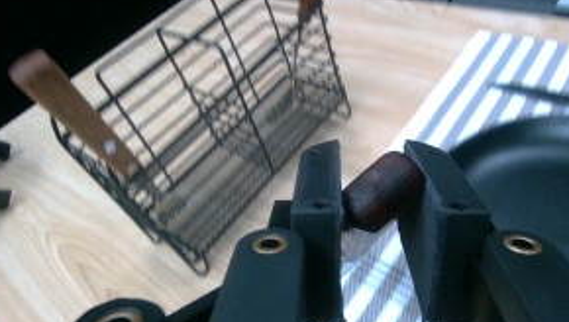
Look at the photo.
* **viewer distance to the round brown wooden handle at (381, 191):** 0.088 m
